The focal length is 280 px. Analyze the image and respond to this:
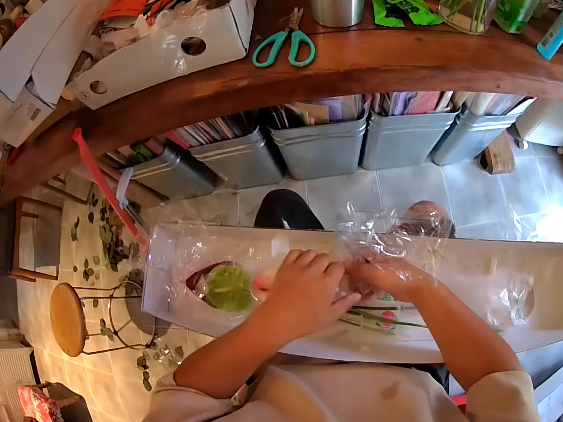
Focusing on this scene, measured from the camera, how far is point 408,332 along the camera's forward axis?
1.440 ft

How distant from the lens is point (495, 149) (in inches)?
38.03

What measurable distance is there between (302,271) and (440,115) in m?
0.68

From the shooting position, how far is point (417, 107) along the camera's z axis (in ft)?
2.19

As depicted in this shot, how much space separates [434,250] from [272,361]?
1.083 feet

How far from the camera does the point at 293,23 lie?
0.44 metres

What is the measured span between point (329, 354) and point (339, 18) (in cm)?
59.6

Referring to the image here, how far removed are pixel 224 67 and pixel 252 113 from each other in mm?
283

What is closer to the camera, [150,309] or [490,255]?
[490,255]

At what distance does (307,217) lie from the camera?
0.73 m

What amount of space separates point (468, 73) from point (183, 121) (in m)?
0.53

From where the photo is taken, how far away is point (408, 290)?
377 millimetres

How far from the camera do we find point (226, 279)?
493 mm

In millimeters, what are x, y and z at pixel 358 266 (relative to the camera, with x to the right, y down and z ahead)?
(122, 89, 428)

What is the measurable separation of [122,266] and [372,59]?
64.97 inches

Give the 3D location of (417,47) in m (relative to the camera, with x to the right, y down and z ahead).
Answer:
(0.221, -0.291, 0.381)

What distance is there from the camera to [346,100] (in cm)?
69.2

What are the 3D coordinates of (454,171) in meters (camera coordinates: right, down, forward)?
(0.761, -0.185, 1.054)

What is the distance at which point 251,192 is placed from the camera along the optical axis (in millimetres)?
1295
